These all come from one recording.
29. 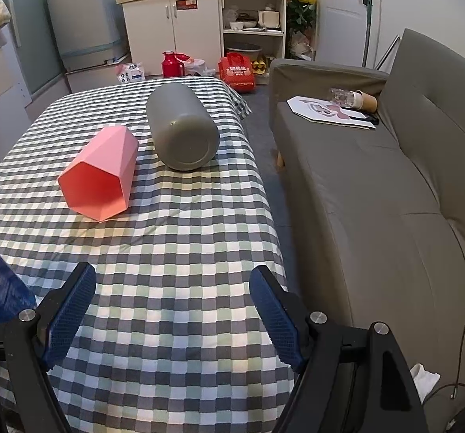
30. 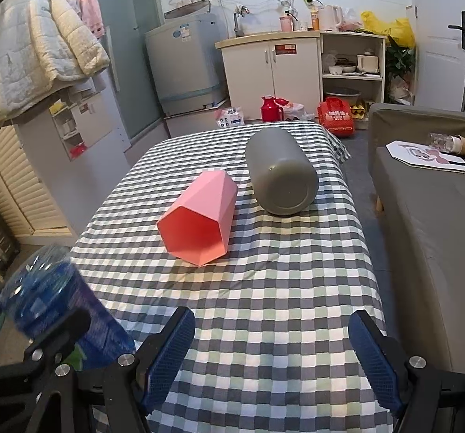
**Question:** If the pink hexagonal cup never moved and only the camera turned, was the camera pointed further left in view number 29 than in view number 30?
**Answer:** No

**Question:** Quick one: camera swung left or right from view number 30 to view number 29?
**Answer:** Right

